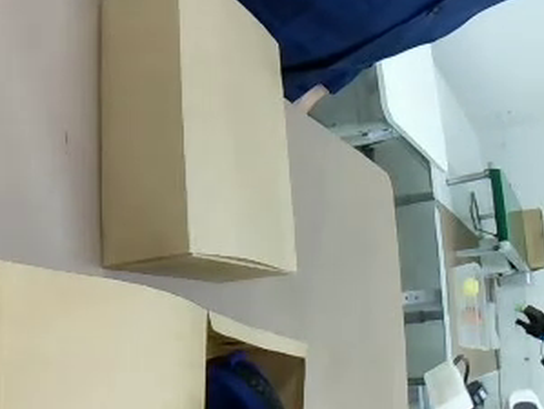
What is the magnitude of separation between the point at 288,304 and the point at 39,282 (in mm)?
475

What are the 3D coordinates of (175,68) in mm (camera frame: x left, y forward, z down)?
(73, 503, -107)

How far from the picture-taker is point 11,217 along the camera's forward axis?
434 millimetres

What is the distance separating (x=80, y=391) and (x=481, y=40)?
2930mm

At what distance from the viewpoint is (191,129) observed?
496 millimetres

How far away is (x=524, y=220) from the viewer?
2.784 metres

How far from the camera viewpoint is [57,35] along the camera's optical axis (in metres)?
0.505

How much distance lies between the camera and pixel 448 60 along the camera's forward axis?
3.103 metres

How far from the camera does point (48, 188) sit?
1.544 feet

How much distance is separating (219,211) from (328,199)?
469mm

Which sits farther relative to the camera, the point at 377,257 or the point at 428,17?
the point at 377,257

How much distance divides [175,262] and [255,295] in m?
0.219

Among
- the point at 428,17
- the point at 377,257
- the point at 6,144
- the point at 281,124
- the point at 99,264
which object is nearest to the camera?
the point at 6,144

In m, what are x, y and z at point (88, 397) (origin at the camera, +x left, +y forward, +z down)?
(0.106, 0.357, 0.109)

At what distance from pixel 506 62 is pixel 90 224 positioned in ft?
9.731

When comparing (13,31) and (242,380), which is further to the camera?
(242,380)

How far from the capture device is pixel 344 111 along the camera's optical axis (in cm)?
165.0

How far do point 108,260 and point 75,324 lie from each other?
0.489 feet

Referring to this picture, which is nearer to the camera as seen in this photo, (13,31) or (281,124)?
(13,31)

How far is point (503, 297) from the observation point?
9.898 ft

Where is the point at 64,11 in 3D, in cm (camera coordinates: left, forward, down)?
(16.9, 51.7, -16.4)

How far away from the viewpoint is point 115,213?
508 millimetres

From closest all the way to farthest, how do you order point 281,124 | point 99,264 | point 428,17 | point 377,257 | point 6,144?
point 6,144 → point 99,264 → point 281,124 → point 428,17 → point 377,257
